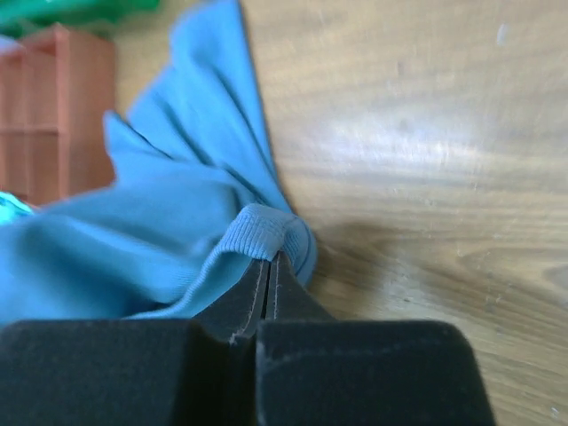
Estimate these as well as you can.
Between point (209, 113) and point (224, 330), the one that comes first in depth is point (224, 330).
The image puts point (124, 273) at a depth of 0.186 m.
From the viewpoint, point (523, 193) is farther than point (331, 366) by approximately 0.126 m.
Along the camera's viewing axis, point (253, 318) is 0.081 m out.
